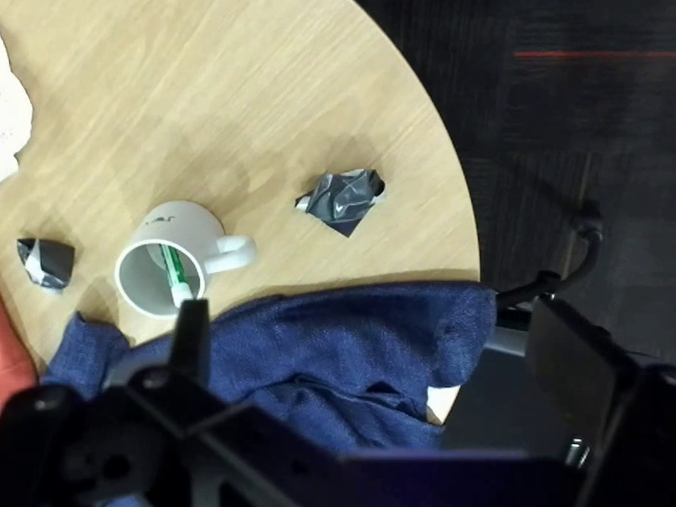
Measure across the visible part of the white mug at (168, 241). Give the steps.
Physical span ~ 10.2 cm
Endpoints: (148, 213), (204, 292)
Apparent span = sqrt((204 - 148)**2 + (292 - 213)**2) = 97 px
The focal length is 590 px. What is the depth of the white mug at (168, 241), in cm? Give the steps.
Distance = focal length * physical span / apparent span = 590 * 10.2 / 97 = 62.0 cm
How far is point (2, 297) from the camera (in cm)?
72.9
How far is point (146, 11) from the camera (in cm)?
57.5
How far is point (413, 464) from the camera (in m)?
0.095
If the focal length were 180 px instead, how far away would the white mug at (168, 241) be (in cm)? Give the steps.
Distance = focal length * physical span / apparent span = 180 * 10.2 / 97 = 18.9 cm
